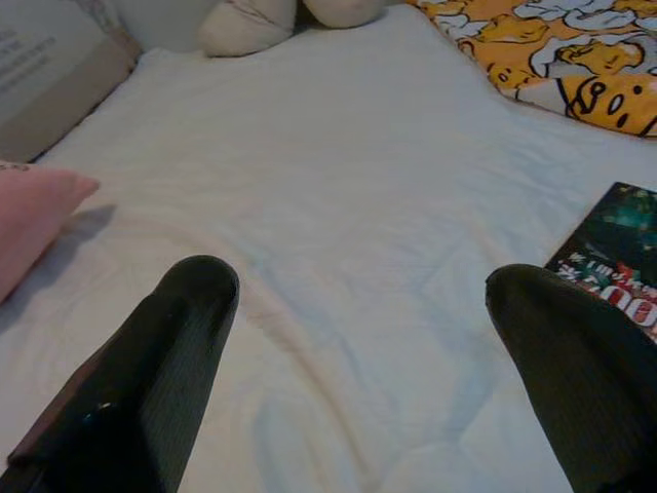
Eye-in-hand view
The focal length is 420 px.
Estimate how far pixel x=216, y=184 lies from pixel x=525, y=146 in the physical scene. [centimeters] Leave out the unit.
39.1

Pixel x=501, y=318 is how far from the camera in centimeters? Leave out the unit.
9.9

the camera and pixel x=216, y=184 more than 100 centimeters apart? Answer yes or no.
no

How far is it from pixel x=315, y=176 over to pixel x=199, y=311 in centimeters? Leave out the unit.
46.6

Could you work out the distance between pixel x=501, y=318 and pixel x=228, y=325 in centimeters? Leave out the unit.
6.5

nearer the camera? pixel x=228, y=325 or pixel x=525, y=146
pixel x=228, y=325

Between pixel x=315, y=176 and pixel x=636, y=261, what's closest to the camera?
pixel x=636, y=261

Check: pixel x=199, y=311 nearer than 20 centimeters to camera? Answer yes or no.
yes

